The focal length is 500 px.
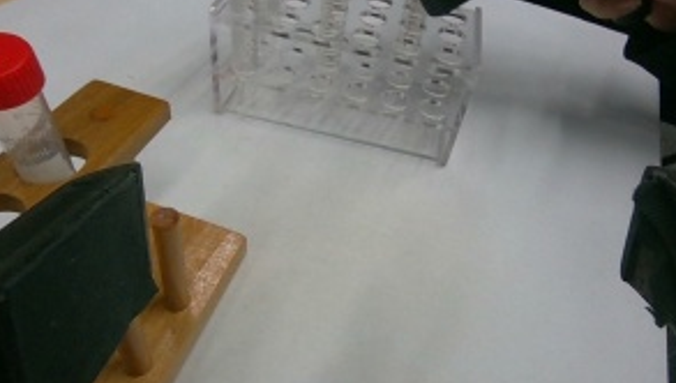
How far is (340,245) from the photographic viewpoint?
267mm

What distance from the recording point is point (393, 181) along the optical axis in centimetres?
30.6

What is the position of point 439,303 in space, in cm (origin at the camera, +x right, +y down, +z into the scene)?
(5.0, 5.5, 25.0)

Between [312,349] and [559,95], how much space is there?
0.288 metres

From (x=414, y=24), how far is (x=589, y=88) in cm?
18.9

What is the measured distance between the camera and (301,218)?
10.91 inches

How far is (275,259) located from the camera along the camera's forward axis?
0.256m

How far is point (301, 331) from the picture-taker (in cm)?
23.1

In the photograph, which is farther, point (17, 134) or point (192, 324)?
point (192, 324)

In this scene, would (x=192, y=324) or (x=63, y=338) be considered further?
(x=192, y=324)

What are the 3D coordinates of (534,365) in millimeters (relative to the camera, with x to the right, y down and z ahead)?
(90, 80, 233)

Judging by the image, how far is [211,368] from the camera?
215 millimetres

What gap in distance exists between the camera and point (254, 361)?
0.219 m

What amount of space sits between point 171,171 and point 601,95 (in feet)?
1.091

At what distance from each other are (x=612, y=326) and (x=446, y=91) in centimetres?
14.8

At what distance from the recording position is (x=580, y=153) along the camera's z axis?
13.53 inches

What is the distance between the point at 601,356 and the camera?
0.239 m

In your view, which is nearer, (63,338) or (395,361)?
(63,338)

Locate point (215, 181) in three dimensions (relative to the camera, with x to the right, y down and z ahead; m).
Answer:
(-0.070, -0.006, 0.288)

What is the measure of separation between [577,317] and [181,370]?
0.191m

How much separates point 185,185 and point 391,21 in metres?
0.155

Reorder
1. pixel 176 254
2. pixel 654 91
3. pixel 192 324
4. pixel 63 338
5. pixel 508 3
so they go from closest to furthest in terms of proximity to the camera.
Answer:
pixel 63 338 → pixel 176 254 → pixel 192 324 → pixel 654 91 → pixel 508 3

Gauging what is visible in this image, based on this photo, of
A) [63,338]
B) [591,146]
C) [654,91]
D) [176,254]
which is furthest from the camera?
[654,91]
